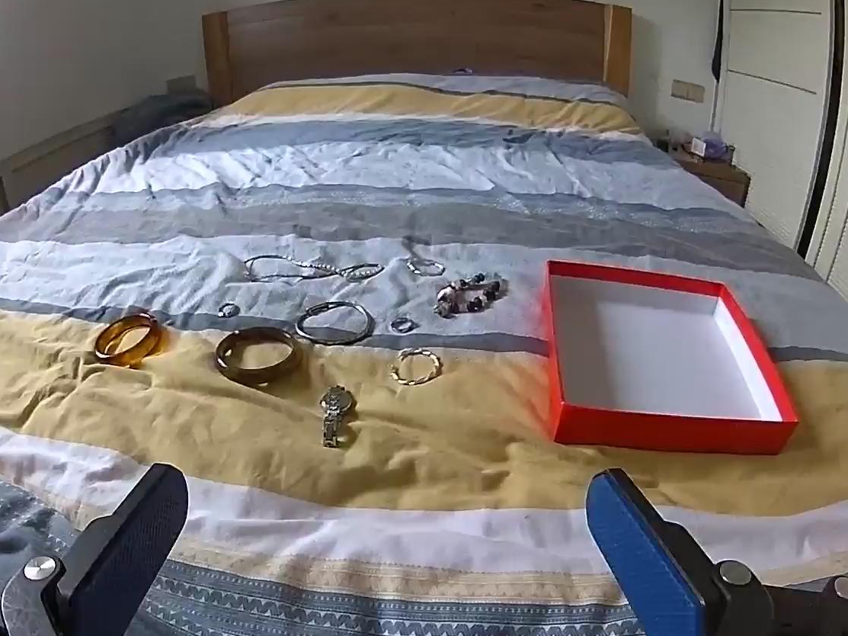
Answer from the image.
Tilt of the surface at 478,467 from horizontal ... 0 deg
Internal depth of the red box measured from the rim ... 3.6 cm
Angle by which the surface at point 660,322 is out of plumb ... 86 deg
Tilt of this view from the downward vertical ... 57 deg
